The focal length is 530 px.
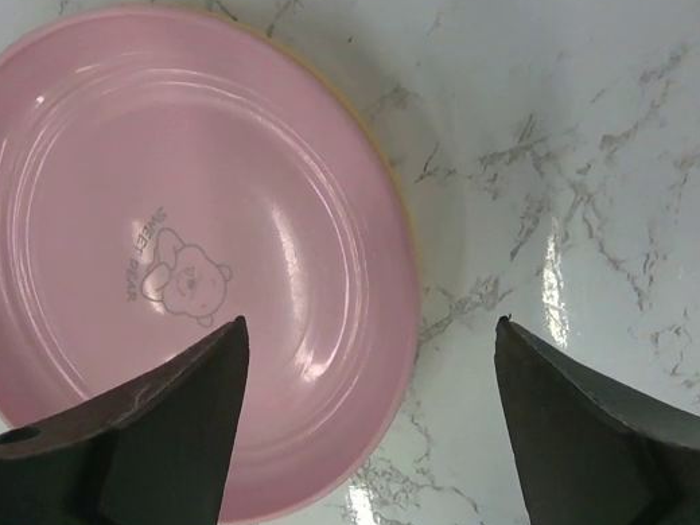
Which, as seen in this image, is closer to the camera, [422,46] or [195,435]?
[195,435]

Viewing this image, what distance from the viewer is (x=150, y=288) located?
240 mm

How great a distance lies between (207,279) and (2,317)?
0.091 metres

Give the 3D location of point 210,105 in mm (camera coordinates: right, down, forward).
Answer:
(-55, -62, 211)

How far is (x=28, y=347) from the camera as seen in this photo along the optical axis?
0.240m

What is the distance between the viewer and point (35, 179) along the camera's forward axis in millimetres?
222

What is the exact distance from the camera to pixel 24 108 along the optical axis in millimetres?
204

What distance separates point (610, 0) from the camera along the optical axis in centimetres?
17.0

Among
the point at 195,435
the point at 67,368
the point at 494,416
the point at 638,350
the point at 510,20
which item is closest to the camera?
the point at 195,435

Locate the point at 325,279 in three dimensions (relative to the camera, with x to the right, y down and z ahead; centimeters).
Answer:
(-1.0, 0.7, 22.0)

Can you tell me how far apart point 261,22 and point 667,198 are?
16.3cm

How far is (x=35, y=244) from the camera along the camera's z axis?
0.761ft

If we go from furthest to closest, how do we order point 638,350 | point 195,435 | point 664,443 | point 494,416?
point 494,416 > point 638,350 > point 195,435 > point 664,443

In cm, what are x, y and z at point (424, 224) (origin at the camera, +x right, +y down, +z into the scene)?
(2.9, -1.5, 20.5)

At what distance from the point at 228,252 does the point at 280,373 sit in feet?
0.191

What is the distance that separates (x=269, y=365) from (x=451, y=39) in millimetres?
152

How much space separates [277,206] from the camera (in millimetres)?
216

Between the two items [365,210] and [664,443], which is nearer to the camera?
[664,443]

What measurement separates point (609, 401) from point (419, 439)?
15.7cm

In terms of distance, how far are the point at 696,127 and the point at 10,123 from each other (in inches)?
9.87

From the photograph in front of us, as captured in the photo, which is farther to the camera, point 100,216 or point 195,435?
point 100,216

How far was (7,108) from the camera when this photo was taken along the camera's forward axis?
0.660 feet

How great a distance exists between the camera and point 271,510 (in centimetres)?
20.8
